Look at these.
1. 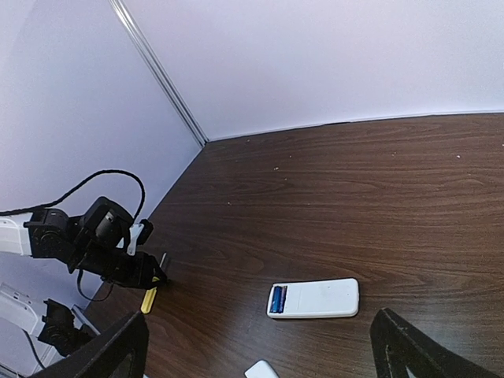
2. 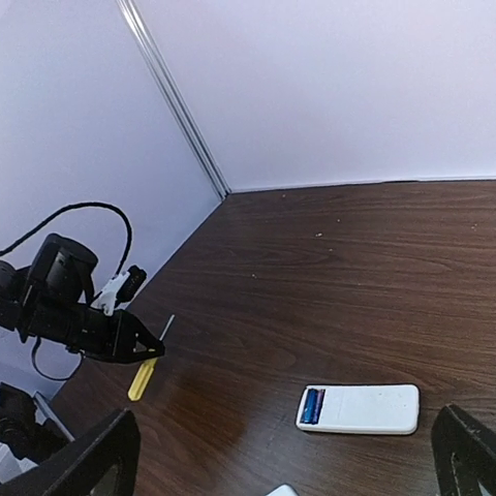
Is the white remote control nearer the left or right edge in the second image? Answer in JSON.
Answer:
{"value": "right"}
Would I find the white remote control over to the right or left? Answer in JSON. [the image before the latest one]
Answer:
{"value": "right"}
